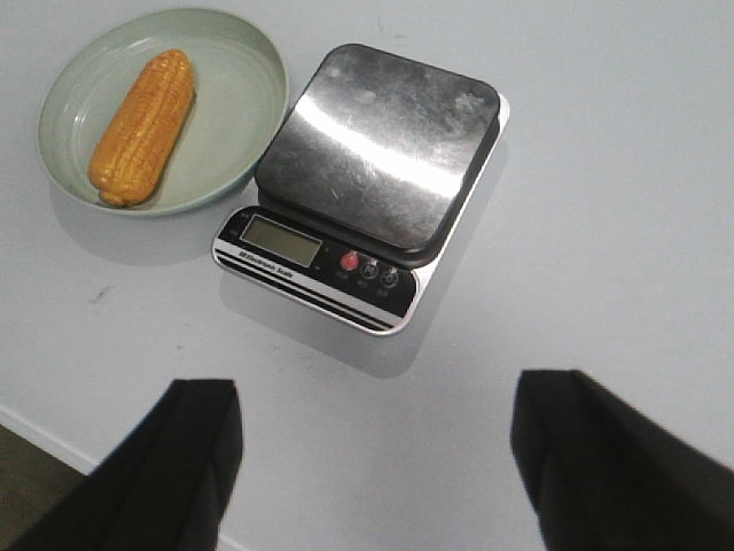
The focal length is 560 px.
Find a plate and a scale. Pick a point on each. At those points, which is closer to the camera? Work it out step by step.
Plate: pixel (241, 77), depth ≈ 46.8 cm
Scale: pixel (368, 172), depth ≈ 37.9 cm
Comparison: 37.9 < 46.8
Closer: scale
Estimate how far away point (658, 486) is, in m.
0.079
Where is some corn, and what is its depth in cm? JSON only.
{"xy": [133, 149], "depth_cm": 40.1}
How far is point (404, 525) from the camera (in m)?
0.322
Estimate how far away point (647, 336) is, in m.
0.354
